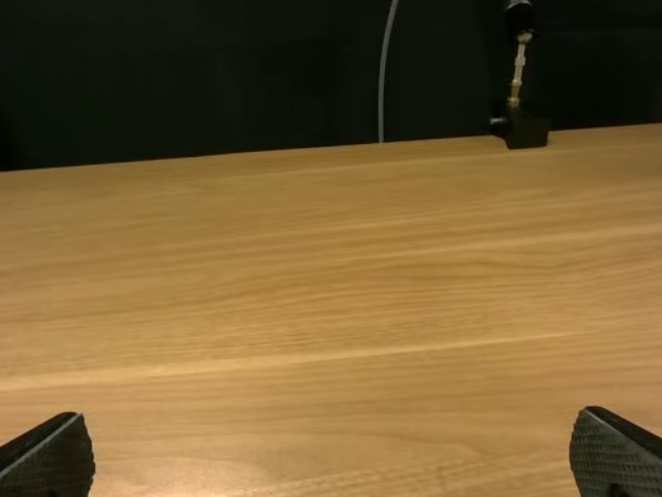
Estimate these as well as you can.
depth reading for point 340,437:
26.0 cm
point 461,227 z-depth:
43.5 cm
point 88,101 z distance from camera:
63.6 cm
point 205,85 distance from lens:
64.3 cm
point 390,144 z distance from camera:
59.9 cm
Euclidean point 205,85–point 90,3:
15.5 cm
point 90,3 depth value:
58.2 cm
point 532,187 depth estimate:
49.6 cm
